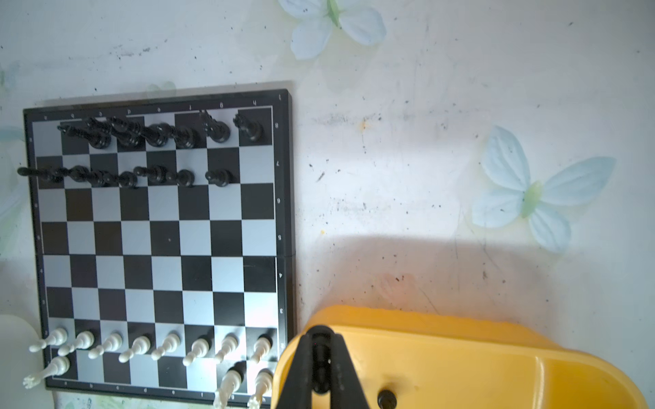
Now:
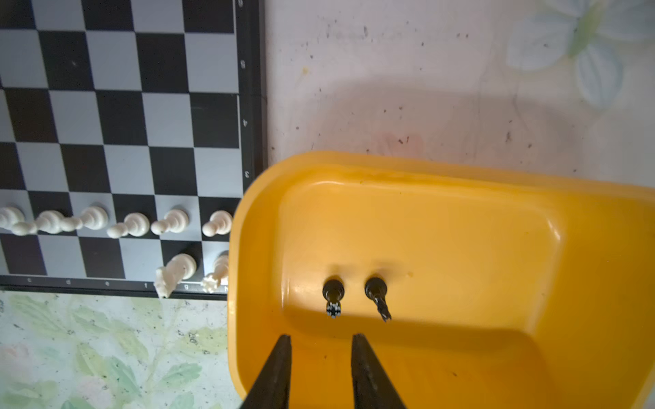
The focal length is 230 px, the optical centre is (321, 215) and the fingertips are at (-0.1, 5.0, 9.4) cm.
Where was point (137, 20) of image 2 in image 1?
[212, 213]
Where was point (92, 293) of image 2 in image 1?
[160, 398]
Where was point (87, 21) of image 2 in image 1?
[181, 215]
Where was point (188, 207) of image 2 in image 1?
[237, 334]
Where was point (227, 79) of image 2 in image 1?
[268, 246]
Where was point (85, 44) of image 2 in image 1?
[178, 228]
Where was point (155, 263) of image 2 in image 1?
[211, 378]
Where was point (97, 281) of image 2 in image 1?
[166, 390]
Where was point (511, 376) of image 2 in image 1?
out of view
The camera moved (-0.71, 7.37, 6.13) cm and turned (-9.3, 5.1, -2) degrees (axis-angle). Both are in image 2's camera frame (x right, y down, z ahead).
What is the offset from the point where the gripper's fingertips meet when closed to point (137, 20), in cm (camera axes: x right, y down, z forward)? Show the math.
Match in image 1: (212, 213)
Lens distortion: small, but non-square pixels can throw off triangulation
Estimated depth ≈ 14.4 cm
Right of the camera ≈ -11.5 cm
Down from the camera ≈ -11.5 cm
From the fingertips = (right, down, depth) - fingertips = (-11.5, -11.5, 14.4) - (-0.1, 5.0, 9.4) = (-11.4, -16.5, 5.0) cm
Between the fingers? no
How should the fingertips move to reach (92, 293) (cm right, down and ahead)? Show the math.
Match in image 1: (160, 398)
Lens distortion: small, but non-square pixels can throw off triangulation
Estimated depth ≈ 18.5 cm
Right of the camera ≈ -18.5 cm
Down from the camera ≈ 5.8 cm
From the fingertips = (right, down, depth) - fingertips = (-18.5, 5.8, 18.5) - (-0.1, 5.0, 9.4) = (-18.4, 0.8, 9.1) cm
Between the fingers? no
